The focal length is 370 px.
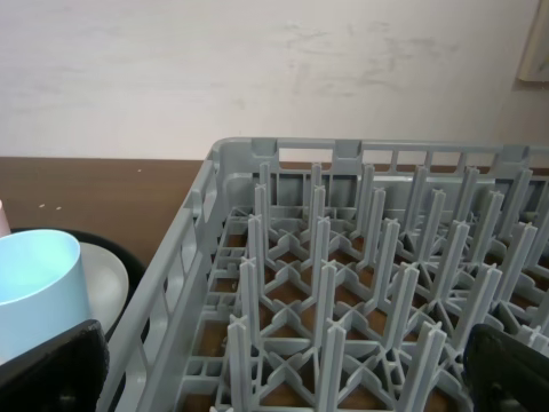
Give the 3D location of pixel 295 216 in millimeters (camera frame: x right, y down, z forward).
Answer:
(26, 13, 447)

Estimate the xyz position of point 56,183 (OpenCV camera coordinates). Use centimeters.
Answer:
(-32.8, -3.4, 56.0)

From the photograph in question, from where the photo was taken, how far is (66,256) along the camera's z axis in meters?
0.272

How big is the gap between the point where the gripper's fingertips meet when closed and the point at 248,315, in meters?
0.173

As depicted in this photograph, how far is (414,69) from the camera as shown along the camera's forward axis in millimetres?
549

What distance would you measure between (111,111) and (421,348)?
22.74 inches

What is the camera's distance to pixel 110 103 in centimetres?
59.7

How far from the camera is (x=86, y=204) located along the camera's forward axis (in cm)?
50.4

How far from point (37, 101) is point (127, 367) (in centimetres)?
57.5

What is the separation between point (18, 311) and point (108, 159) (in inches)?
18.22

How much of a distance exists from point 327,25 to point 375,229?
0.322m

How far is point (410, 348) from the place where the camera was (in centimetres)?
27.6

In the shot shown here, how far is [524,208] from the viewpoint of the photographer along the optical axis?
0.436 metres

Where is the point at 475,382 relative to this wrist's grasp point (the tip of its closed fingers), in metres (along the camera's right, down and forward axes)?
(0.047, 0.008, -0.007)

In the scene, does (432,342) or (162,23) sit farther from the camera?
(162,23)

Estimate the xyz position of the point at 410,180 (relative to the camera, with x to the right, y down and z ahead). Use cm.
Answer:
(16.0, -3.0, 43.5)

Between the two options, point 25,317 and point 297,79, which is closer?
point 25,317

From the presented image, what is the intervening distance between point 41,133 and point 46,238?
1.460 ft

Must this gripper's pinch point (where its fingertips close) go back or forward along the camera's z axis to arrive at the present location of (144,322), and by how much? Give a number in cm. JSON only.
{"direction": "forward", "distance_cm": 10.6}

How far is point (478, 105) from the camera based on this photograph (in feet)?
1.876

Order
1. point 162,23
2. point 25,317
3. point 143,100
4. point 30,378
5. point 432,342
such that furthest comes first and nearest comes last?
point 143,100, point 162,23, point 25,317, point 432,342, point 30,378

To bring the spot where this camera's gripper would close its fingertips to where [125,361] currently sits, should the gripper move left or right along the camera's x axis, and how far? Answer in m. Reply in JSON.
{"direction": "left", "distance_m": 0.073}

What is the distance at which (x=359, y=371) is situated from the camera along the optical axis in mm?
252

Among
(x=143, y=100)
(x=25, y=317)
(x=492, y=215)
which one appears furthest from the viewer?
(x=143, y=100)

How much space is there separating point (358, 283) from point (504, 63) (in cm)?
43.1

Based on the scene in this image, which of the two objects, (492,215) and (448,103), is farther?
(448,103)

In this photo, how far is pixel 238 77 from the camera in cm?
56.7
